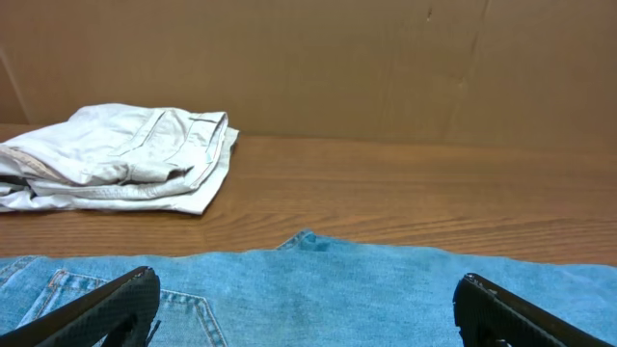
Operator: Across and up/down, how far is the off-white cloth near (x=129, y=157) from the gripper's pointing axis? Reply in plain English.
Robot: To line the gripper up with the off-white cloth near (x=129, y=157) in its own frame, it should move 24.1 cm to the left and 9.1 cm down.
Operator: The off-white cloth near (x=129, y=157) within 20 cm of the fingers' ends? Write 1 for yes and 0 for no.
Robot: 0
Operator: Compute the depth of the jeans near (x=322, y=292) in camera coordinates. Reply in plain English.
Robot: Its depth is about 30.0 cm.
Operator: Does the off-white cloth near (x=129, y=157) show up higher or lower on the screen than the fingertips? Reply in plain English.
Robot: In the photo, the off-white cloth near (x=129, y=157) appears higher than the fingertips.
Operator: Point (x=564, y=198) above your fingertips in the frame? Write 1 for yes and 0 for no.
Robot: 1.
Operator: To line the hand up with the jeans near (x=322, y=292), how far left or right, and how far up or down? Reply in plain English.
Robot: Shift 1.3 cm to the right and 16.2 cm down.
